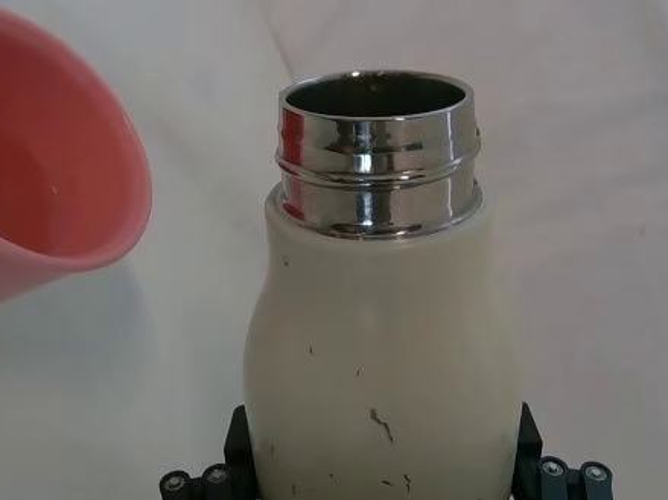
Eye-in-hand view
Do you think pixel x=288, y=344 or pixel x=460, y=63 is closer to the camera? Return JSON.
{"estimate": "pixel x=288, y=344"}

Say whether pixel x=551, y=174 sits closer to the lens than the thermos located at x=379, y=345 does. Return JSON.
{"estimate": false}

